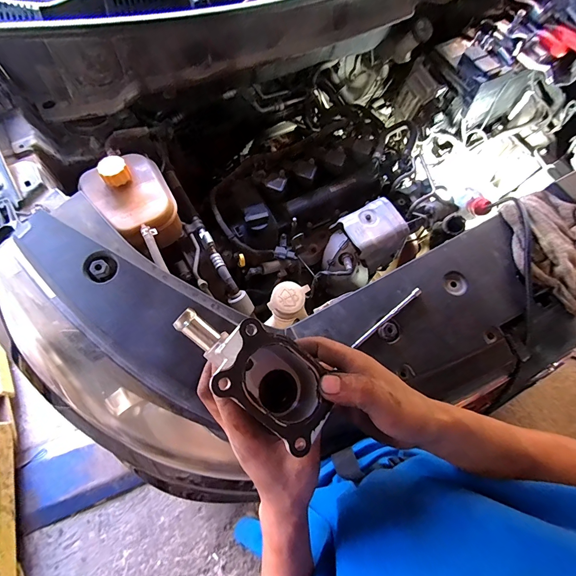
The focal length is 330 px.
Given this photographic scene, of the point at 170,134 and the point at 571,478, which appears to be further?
the point at 170,134

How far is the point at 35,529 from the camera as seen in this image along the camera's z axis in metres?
1.222

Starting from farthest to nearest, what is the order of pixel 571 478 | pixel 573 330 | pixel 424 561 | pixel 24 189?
1. pixel 573 330
2. pixel 24 189
3. pixel 571 478
4. pixel 424 561

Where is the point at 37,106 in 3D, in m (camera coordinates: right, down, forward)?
(-0.510, -0.370, 0.672)

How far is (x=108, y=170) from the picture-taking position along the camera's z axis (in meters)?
0.600

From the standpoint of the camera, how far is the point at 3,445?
118.6cm

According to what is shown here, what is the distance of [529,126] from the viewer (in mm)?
1081

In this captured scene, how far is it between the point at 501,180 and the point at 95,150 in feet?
3.860

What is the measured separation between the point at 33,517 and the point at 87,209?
53.86 inches

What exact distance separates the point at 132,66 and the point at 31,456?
1.485 m

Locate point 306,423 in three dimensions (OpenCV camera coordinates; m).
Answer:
(0.013, 0.099, 0.240)

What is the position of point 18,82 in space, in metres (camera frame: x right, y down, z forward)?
(-0.521, -0.398, 0.637)

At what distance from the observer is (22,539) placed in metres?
1.201

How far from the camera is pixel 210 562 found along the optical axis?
1198 mm

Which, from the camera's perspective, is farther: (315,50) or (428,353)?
(315,50)

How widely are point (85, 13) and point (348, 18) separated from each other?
0.538 m

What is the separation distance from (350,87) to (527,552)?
4.153 ft

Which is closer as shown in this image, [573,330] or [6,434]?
[573,330]

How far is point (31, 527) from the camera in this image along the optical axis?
1.223 m

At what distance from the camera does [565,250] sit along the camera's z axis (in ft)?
1.889

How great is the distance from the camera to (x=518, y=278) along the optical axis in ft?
1.908

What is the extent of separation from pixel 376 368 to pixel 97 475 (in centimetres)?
139.2

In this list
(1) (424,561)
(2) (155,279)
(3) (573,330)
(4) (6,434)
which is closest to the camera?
(1) (424,561)
